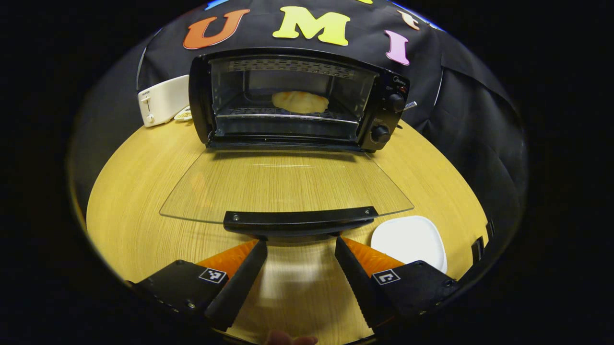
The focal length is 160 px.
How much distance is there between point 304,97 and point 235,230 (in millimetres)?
232

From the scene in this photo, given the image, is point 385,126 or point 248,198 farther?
point 385,126

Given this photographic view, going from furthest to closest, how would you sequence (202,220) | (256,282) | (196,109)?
1. (196,109)
2. (202,220)
3. (256,282)

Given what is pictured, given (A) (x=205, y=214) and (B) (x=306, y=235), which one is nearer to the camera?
(B) (x=306, y=235)

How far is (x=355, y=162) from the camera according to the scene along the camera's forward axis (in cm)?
26.8

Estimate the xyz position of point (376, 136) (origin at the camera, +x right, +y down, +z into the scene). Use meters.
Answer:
(0.122, -0.078, 0.237)

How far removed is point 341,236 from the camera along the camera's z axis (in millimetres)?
140

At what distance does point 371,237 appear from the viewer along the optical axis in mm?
152

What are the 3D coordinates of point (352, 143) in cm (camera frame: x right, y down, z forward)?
(8.4, -6.6, 26.1)

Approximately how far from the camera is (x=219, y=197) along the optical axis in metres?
0.17

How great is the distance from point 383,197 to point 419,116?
3.068 feet

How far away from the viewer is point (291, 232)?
0.410ft

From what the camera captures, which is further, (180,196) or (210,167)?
(210,167)

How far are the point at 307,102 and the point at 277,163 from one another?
123mm

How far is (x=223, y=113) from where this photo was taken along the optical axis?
8.01 inches

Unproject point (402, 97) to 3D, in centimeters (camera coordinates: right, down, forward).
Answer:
(15.8, -14.8, 18.2)

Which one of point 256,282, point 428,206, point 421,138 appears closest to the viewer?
point 256,282

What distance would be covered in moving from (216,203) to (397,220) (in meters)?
0.24

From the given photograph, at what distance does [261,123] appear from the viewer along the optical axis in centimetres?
23.6

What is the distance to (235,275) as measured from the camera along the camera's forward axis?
7.2cm

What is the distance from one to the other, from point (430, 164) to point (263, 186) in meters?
0.43

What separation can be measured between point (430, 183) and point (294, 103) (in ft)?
1.10

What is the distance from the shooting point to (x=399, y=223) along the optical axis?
0.17m
